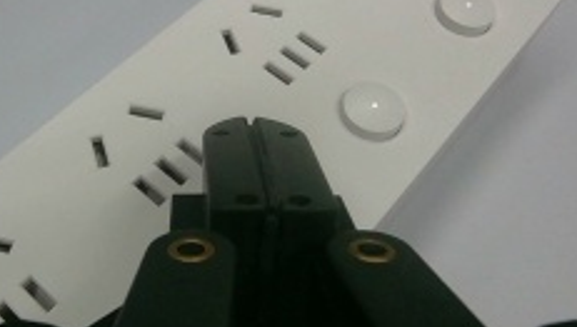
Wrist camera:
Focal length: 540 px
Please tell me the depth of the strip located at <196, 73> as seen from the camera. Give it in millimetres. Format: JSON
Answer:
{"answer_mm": 127}
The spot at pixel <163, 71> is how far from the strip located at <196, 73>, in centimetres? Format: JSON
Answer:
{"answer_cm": 0.8}
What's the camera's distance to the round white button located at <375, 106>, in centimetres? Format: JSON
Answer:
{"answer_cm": 12.8}
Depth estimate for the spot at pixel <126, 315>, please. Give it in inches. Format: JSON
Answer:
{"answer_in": 2.4}
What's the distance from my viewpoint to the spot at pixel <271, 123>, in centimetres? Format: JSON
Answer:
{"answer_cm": 10.7}
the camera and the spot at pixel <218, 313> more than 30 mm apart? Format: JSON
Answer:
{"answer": true}
